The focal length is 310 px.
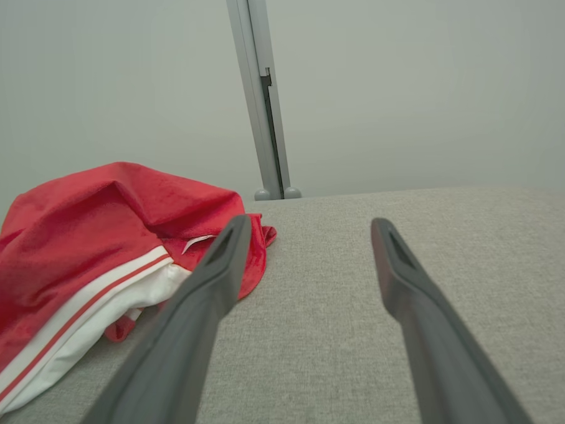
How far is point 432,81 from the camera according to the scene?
546 mm

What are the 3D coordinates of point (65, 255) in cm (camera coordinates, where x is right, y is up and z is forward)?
(-13.5, -2.7, 20.3)

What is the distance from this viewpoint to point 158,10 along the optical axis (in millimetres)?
560

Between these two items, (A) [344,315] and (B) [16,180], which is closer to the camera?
(A) [344,315]

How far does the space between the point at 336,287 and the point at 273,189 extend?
1.603ft

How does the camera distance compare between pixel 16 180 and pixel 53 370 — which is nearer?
pixel 53 370

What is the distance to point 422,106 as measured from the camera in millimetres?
570

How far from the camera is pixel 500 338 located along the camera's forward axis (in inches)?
7.25

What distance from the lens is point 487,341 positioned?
0.603 ft

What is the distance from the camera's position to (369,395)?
0.555 feet

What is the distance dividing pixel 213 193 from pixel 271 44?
1.293 ft

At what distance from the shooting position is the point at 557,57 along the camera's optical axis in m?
0.488

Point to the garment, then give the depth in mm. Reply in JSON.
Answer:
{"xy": [86, 262], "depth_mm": 208}

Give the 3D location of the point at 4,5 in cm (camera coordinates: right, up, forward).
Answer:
(-52.7, 39.0, 59.2)

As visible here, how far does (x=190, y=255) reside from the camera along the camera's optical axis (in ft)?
0.896

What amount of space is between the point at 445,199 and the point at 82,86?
0.716 m

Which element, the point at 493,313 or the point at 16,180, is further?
the point at 16,180

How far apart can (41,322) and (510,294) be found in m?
0.328
